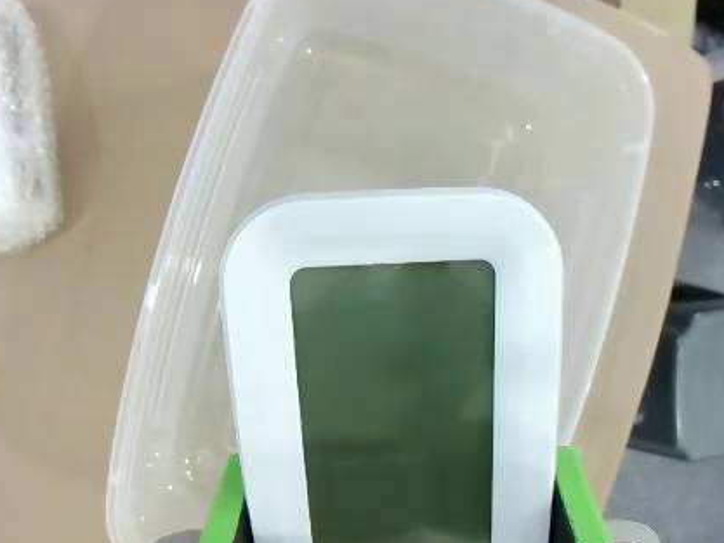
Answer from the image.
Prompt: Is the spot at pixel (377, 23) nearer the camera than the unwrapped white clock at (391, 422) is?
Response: No

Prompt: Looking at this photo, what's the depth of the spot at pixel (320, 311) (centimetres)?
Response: About 11.2 centimetres

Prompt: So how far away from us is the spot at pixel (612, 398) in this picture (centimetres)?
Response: About 40.8 centimetres

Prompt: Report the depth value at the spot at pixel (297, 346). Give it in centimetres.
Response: About 11.2 centimetres

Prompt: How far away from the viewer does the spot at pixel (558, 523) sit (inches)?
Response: About 4.6 inches

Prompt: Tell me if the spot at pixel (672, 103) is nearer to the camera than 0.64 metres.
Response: Yes

